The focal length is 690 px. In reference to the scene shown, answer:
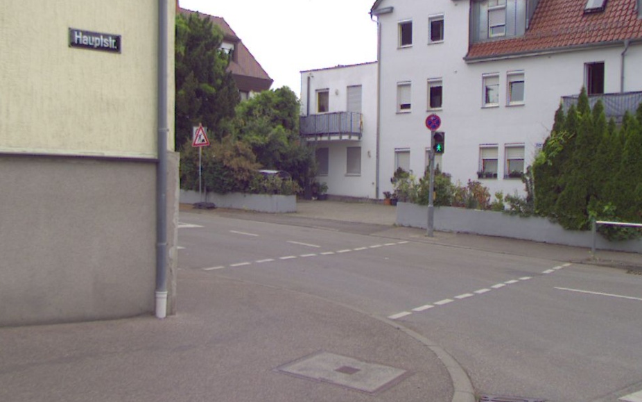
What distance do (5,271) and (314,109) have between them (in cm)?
3057

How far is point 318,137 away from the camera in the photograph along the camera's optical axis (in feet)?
113

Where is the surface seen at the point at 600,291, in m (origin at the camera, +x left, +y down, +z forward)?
(-4.31, 1.35, 11.01)

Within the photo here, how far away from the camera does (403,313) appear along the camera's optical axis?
28.2 ft

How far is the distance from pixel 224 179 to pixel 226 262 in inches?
513

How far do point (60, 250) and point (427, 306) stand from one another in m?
4.80

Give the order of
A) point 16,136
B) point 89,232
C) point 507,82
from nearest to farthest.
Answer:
point 16,136, point 89,232, point 507,82

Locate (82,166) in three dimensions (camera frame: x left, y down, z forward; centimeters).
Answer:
(231, -32, 651)

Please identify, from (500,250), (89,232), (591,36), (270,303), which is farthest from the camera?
(591,36)

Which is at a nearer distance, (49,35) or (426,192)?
(49,35)

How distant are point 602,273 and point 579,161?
450cm

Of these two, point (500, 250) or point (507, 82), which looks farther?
point (507, 82)

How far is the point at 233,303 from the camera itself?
796 cm

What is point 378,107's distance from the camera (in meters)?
33.5

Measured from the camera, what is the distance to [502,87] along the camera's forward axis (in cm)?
2944

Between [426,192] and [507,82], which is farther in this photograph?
[507,82]

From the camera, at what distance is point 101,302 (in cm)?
669

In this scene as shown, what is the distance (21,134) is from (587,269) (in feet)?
37.0

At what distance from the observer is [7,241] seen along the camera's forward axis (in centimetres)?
611

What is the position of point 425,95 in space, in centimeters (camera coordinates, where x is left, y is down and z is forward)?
(-472, -461, 3177)

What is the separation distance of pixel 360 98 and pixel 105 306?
28541 millimetres

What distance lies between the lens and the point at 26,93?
6220mm

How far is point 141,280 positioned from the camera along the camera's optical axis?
6.96 m
